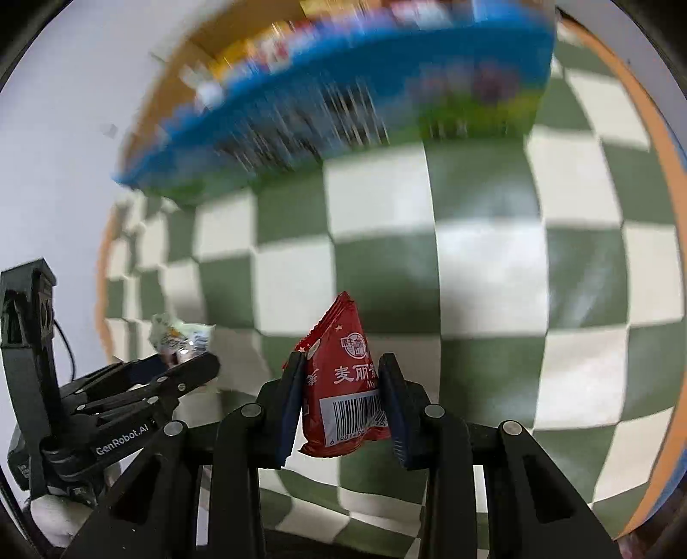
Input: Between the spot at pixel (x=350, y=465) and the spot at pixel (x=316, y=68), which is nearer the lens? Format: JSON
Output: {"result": "spot at pixel (x=316, y=68)"}
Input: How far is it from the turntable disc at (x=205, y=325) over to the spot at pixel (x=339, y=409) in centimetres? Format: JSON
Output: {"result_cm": null}
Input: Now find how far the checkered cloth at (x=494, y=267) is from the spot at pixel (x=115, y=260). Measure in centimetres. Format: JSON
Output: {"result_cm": 58.0}
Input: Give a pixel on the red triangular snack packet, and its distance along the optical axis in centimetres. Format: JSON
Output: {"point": [348, 383], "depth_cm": 10.2}
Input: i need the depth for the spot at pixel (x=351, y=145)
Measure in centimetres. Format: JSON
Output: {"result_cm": 18.5}
